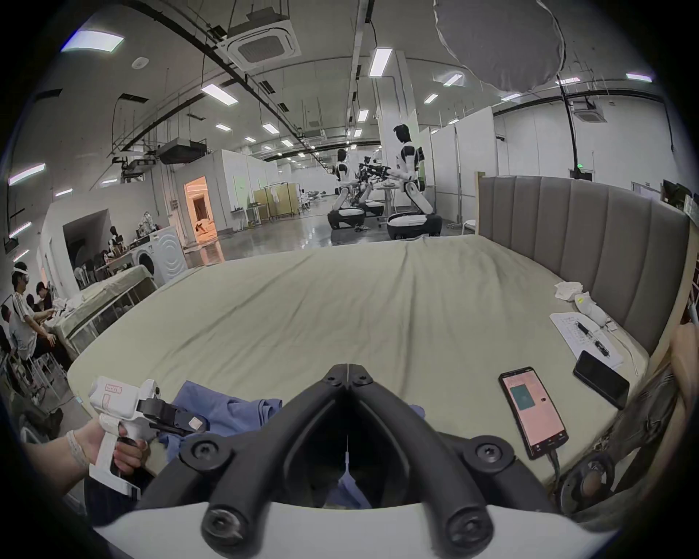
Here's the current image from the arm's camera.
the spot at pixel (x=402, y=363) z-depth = 351 millimetres.
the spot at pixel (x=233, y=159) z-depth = 5826 millimetres.
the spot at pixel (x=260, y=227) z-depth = 6178 millimetres.
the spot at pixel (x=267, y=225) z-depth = 6307 millimetres.
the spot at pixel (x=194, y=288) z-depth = 826 millimetres.
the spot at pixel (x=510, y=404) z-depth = 221 millimetres.
